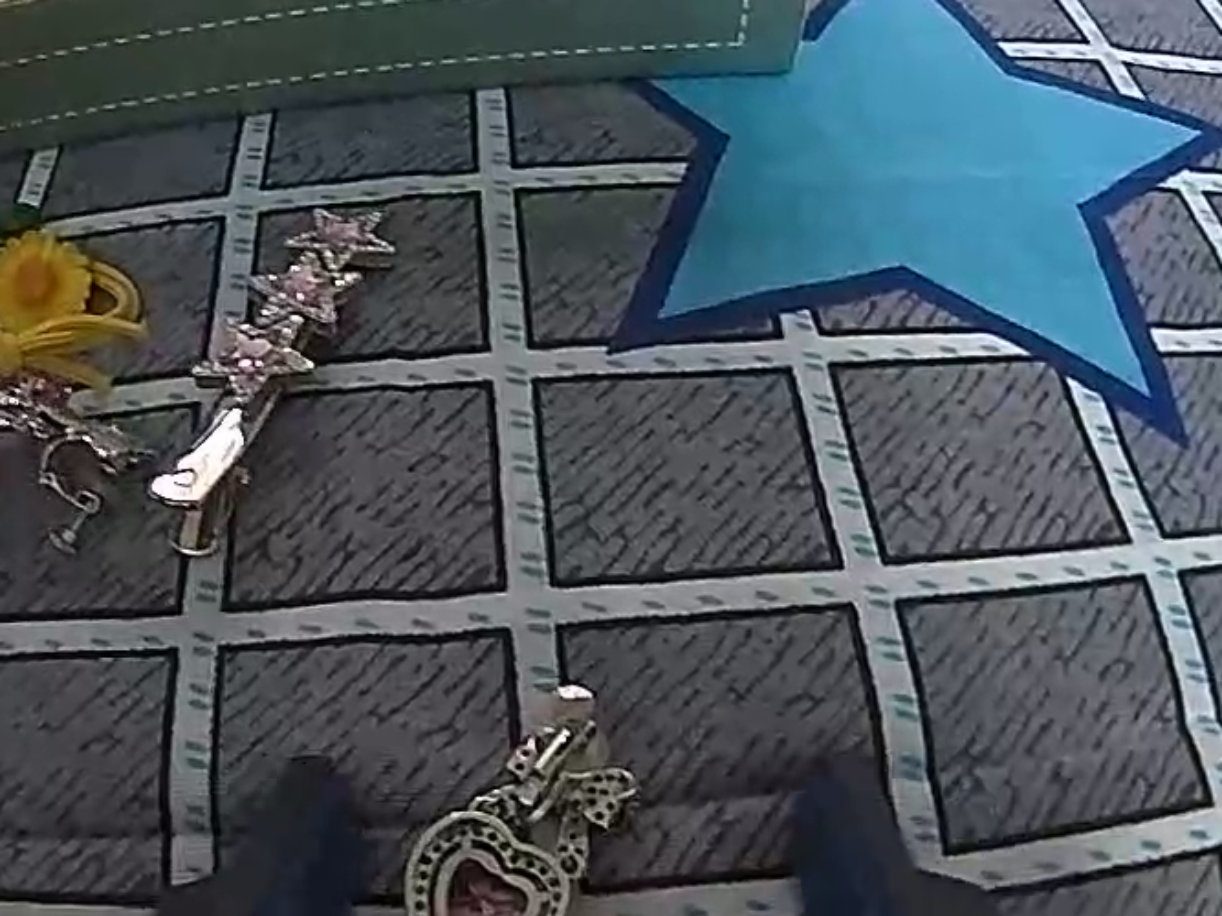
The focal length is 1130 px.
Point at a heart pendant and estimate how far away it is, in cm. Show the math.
Position in the image: (482, 887)
Edges: (403, 895), (569, 881)
Size in pixels = √((569 - 403)² + (895 - 881)²) = 167 px
Actual size ≈ 1.8 cm
Distance from the camera = focal length × actual size / size in pixels = 1130 × 1.8 / 167 = 12.2 cm
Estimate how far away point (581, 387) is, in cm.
15.9
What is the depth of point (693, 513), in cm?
14.8
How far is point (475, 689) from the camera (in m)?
0.14
